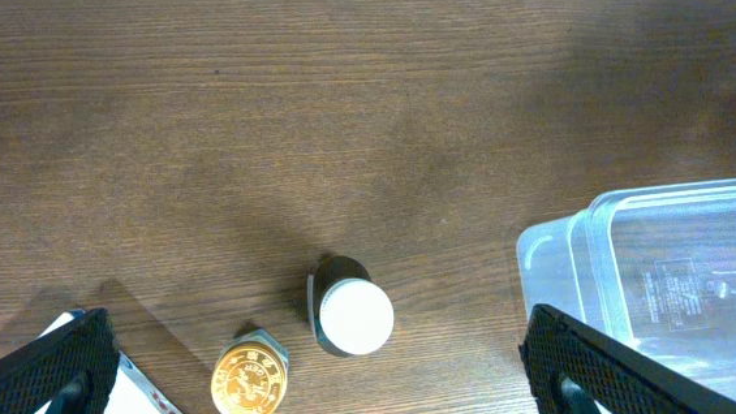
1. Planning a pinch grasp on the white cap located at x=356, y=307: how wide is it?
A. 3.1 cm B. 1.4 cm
A
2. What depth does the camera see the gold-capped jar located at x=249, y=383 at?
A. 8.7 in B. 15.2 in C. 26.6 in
A
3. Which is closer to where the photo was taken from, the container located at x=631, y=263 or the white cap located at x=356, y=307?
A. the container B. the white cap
B
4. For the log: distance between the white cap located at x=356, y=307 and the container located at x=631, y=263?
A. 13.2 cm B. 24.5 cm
B
